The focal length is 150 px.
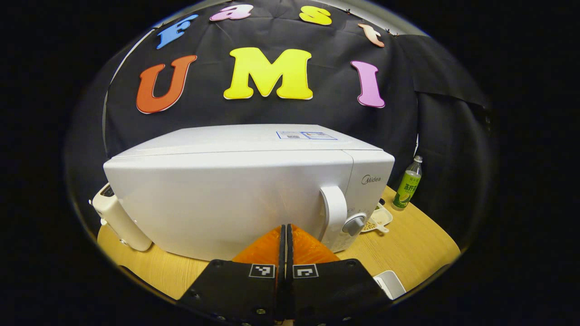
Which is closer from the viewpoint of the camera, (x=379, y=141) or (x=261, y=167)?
(x=261, y=167)

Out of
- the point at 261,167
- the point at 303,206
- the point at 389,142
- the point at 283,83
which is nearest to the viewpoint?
the point at 261,167

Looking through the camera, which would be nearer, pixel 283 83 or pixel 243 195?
pixel 243 195

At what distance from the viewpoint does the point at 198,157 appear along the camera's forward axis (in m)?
0.117

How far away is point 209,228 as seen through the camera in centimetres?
14.0

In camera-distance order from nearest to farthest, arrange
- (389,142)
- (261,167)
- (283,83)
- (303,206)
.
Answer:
(261,167)
(303,206)
(283,83)
(389,142)

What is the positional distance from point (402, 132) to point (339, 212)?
0.740 m

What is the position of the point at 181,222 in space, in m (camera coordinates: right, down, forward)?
(-0.133, 0.080, 0.130)

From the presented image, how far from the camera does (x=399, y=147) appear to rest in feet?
1.971

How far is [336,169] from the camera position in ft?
0.440

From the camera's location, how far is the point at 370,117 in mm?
580

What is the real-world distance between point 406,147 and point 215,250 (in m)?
0.907

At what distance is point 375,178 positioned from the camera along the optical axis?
0.491 ft

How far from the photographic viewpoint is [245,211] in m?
0.136

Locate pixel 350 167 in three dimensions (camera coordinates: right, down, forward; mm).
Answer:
(63, 2, 136)

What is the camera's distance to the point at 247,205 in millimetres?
133

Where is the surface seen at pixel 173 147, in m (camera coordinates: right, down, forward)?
(-0.141, -0.025, 0.136)

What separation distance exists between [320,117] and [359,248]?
54.1 centimetres

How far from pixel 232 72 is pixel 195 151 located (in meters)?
0.502

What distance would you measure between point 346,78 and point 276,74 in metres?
0.321

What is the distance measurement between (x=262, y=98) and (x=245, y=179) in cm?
48.5

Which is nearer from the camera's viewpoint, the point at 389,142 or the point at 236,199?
the point at 236,199

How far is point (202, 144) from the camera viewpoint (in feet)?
0.483
